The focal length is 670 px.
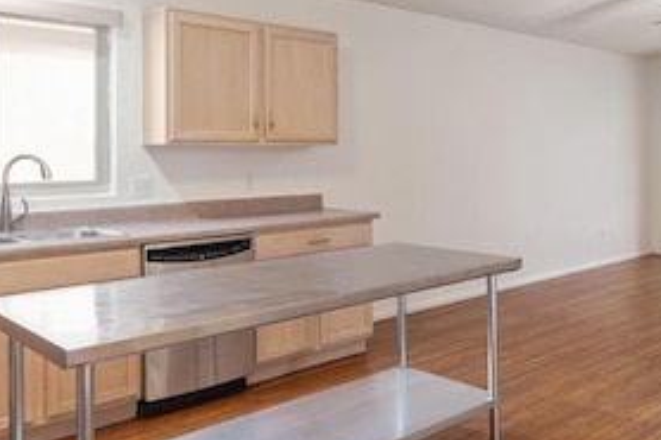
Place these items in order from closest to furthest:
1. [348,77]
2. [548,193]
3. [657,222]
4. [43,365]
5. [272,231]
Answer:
1. [43,365]
2. [272,231]
3. [348,77]
4. [548,193]
5. [657,222]

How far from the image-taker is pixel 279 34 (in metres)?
4.10

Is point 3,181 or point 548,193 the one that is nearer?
point 3,181

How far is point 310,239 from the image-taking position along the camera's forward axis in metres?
4.02

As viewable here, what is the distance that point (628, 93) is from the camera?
24.5 feet

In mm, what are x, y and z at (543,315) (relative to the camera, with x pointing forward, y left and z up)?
(5196, -1690, -729)

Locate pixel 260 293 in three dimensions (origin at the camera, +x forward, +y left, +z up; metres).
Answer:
(2.22, 0.21, -0.22)

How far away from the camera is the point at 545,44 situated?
637cm

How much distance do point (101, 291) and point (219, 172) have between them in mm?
2068

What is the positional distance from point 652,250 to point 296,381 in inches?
227

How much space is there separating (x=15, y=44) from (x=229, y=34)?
1.10 meters

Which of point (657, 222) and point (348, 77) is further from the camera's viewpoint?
point (657, 222)

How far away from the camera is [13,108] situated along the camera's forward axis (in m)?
3.69

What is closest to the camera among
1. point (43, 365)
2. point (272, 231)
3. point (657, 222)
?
point (43, 365)

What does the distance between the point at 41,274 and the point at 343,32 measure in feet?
8.78

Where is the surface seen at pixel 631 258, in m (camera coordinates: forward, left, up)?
(7.57, -3.55, -0.43)

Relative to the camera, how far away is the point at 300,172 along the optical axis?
470 centimetres

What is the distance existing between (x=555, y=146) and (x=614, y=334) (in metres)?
2.51

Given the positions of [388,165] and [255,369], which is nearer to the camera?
[255,369]

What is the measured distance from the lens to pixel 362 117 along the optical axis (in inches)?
196

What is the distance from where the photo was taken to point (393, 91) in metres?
5.14

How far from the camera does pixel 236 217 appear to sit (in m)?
4.30

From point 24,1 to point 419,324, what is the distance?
330 cm
